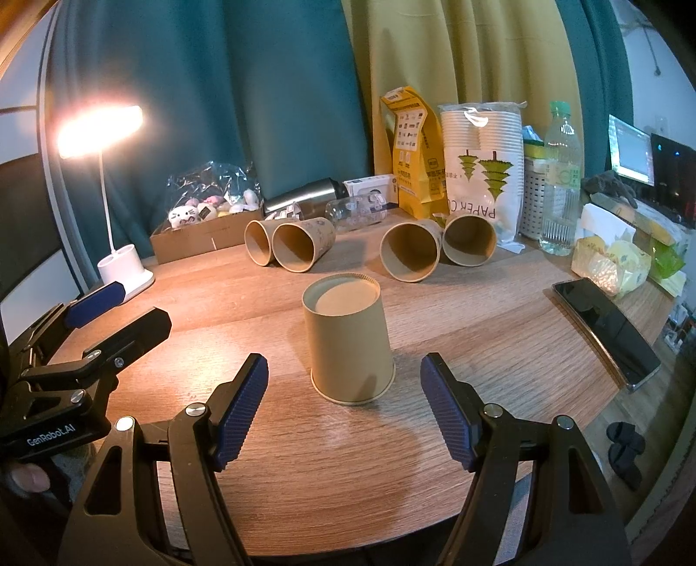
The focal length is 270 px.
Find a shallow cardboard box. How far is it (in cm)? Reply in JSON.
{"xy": [221, 232], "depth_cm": 49.1}
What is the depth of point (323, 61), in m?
0.412
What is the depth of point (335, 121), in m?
0.494
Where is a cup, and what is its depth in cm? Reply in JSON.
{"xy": [353, 370], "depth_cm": 17.4}
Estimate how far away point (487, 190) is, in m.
0.345
